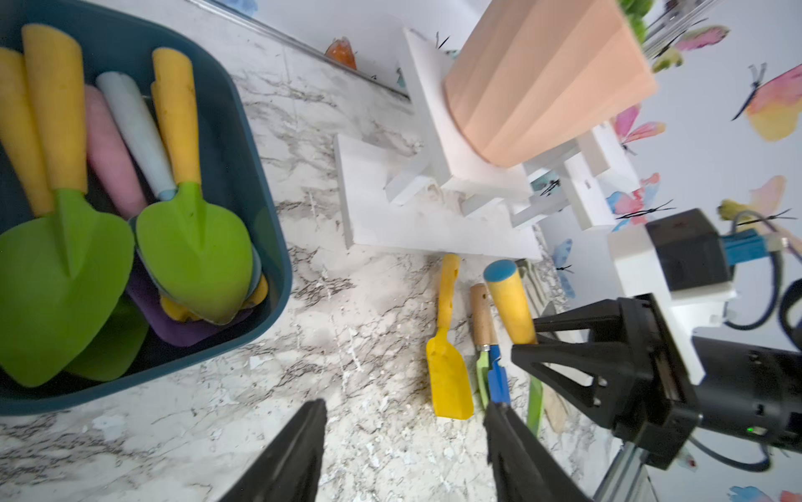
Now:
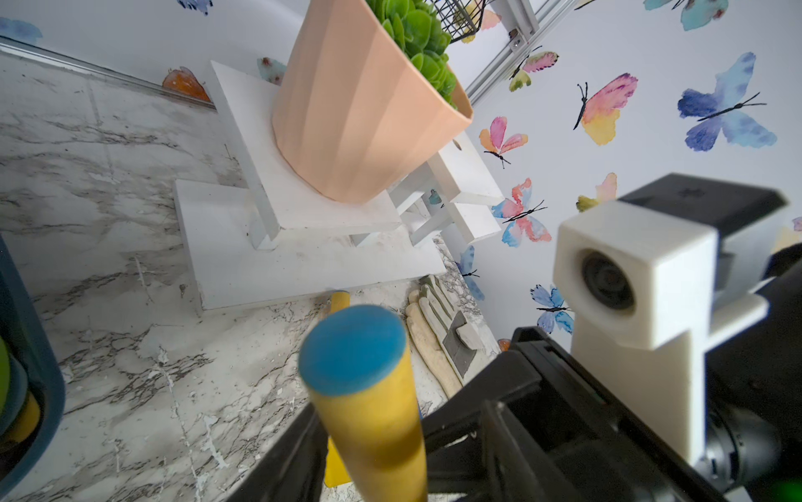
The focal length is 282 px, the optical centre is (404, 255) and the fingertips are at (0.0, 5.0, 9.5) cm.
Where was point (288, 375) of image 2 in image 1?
[405, 315]
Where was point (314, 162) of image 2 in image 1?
[485, 120]
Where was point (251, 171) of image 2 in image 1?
[430, 124]
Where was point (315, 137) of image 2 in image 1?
[495, 96]
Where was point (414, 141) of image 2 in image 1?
[596, 105]
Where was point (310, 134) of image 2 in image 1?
[491, 93]
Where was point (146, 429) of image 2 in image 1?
[314, 323]
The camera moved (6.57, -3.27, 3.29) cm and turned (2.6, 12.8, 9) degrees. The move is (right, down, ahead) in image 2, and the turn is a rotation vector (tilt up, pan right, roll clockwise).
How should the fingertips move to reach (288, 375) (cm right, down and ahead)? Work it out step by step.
In image 1: (405, 315)
Lens distortion: small
With the camera's turn undone = (405, 315) rotated by (-2.6, -12.8, -9) degrees = (352, 334)
Parallax in x = 352 - 288 = 64 px
Pixels from centre = 352 - 404 = -52 px
Depth = (focal length · move right - pixels from centre · move ahead) / parallax = (282 · 6.57 - (-52) · 3.29) / 64 = (1852.74 - (-171.08)) / 64 = 2023.82 / 64 = 31.6 cm
Right of the camera ≈ -13.1 cm
Down from the camera ≈ 12.6 cm
From the fingertips = (right, down, depth) - fingertips = (-13.1, 12.6, 31.6) - (0.0, 5.0, 9.5) = (-13.1, 7.6, 22.1) cm
Between the fingers? no
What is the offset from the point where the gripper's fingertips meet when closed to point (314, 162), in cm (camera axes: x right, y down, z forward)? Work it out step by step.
In image 1: (485, 120)
Lens distortion: small
With the camera's turn undone = (485, 120) rotated by (-2.6, -12.8, -9) degrees = (399, 133)
Parallax in x = 399 - 314 = 85 px
Pixels from centre = 399 - 404 = -5 px
Depth = (focal length · move right - pixels from centre · move ahead) / parallax = (282 · 6.57 - (-5) · 3.29) / 85 = (1852.74 - (-16.45)) / 85 = 1869.19 / 85 = 22.0 cm
Right of the camera ≈ -7.0 cm
Down from the camera ≈ -6.9 cm
From the fingertips = (right, down, depth) - fingertips = (-7.0, -6.9, 22.0) - (0.0, 5.0, 9.5) = (-7.0, -11.9, 12.5) cm
Between the fingers? no
